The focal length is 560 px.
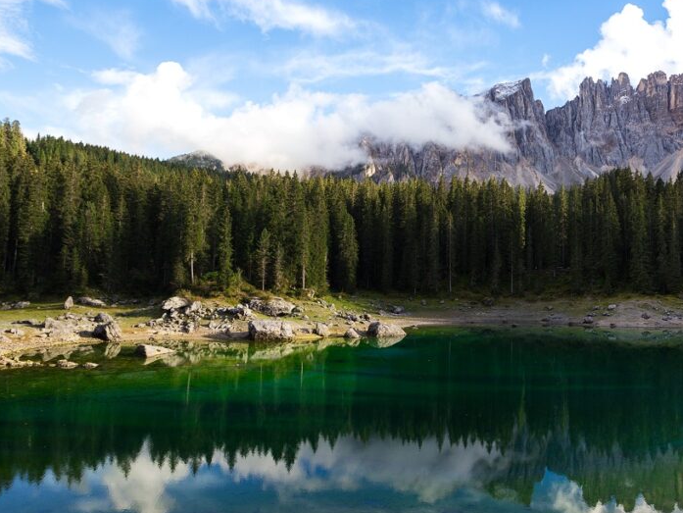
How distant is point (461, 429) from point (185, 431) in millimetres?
13629

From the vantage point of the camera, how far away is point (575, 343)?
5961 centimetres

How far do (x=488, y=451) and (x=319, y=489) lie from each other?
8.46 meters

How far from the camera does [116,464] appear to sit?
23.5 meters

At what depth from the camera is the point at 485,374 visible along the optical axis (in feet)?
144

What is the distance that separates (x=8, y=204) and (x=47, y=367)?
161ft

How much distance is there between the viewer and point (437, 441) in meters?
26.2

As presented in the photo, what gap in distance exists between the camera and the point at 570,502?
1853cm

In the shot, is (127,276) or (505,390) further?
(127,276)

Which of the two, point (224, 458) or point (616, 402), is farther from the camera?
point (616, 402)

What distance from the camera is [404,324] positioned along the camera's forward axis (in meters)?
78.5

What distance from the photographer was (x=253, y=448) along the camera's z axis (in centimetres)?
2567

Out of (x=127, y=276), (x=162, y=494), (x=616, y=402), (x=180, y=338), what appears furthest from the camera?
(x=127, y=276)

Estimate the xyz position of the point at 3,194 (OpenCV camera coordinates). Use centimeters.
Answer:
(-4642, -861, 8297)

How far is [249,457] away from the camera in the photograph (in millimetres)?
24505

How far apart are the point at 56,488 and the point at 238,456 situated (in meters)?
6.68

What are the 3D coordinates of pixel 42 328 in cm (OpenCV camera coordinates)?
(-2824, 682, 5704)

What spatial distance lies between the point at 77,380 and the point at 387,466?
24808 mm

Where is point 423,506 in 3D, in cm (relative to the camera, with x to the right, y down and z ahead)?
(279, 834, 1857)

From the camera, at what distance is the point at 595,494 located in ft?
63.1

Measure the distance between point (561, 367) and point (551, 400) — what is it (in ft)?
43.0

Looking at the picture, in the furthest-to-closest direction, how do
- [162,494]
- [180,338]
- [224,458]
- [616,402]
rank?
[180,338], [616,402], [224,458], [162,494]

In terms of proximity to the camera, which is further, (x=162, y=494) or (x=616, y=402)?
(x=616, y=402)
